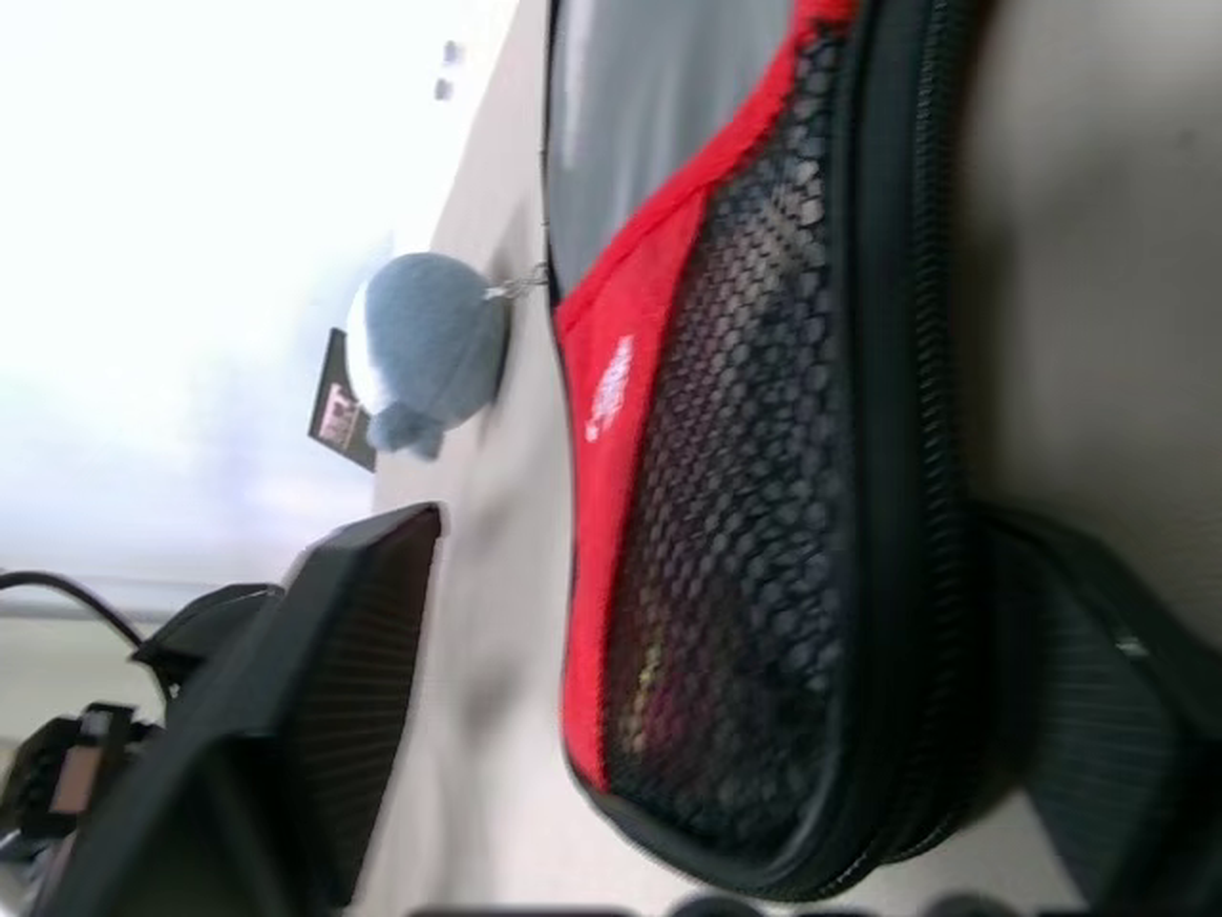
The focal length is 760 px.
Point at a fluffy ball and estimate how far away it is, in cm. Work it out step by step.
Location: (430, 354)
Edges: (393, 451), (453, 259)
Apparent size = √((453 - 393)² + (451 - 259)²) = 201 px
Real size ≈ 8.9 cm
Depth = focal length · real size / apparent size = 760 · 8.9 / 201 = 33.7 cm
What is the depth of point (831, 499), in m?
0.088
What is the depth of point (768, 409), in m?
0.100
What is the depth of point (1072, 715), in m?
0.073
